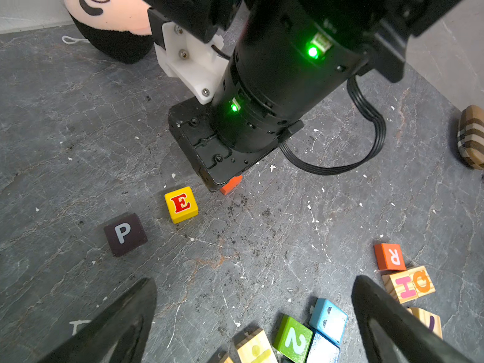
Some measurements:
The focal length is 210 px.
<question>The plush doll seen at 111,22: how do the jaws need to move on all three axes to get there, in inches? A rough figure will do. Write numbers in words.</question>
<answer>Seven inches to the left, five inches up and nine inches forward</answer>
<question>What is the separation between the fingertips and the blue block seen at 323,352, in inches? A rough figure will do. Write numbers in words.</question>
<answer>Seven inches</answer>
